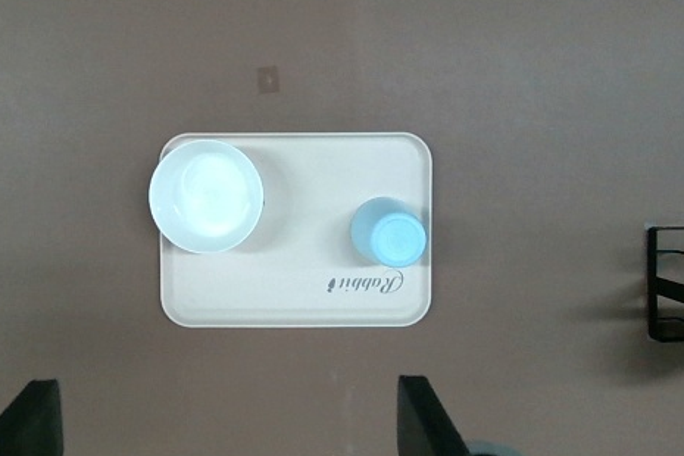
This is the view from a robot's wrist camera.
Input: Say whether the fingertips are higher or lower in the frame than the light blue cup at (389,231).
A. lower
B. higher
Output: A. lower
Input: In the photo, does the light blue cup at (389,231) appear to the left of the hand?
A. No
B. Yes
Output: A. No
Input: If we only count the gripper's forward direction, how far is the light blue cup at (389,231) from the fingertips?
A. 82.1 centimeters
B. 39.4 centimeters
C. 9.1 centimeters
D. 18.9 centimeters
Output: B. 39.4 centimeters
